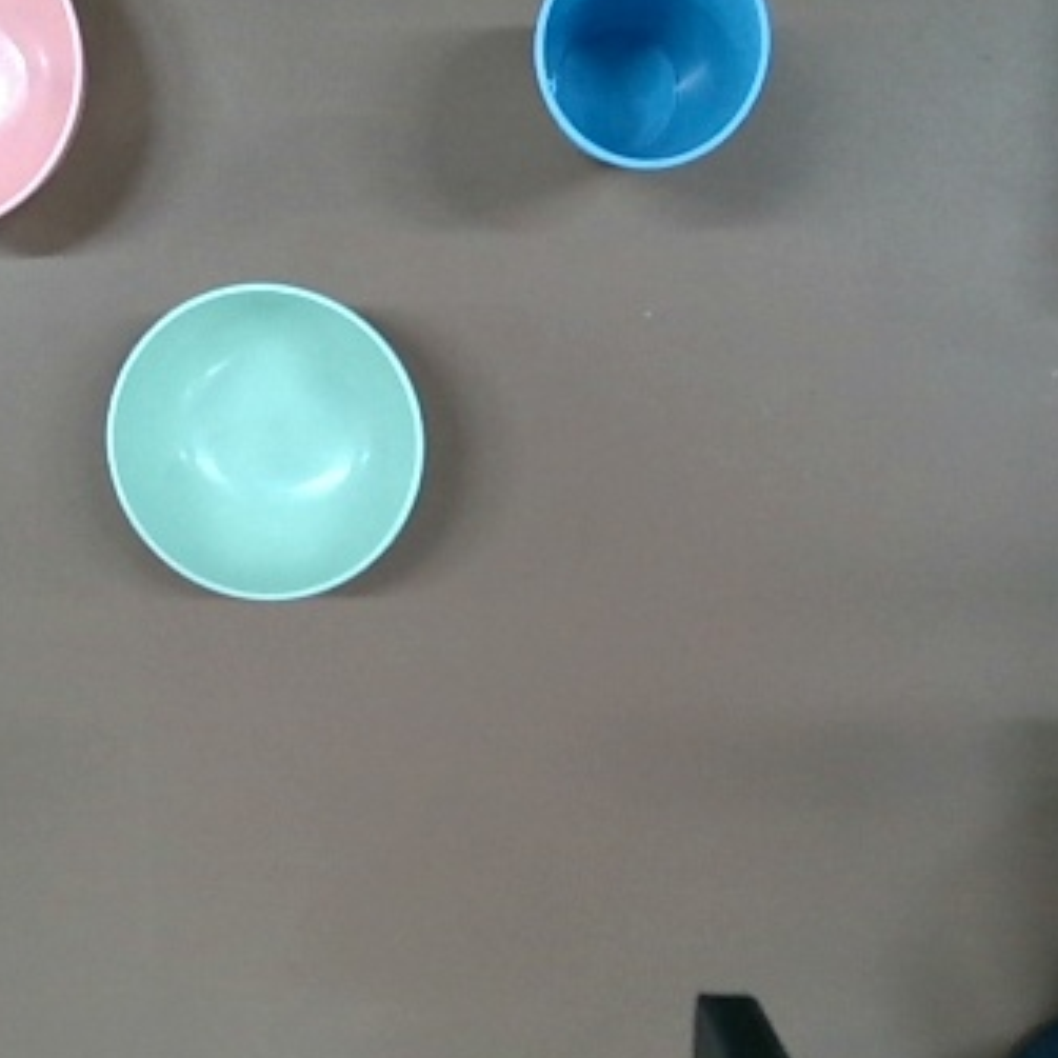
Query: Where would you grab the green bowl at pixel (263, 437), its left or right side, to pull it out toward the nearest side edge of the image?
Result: left
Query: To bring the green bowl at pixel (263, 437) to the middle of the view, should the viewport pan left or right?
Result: left
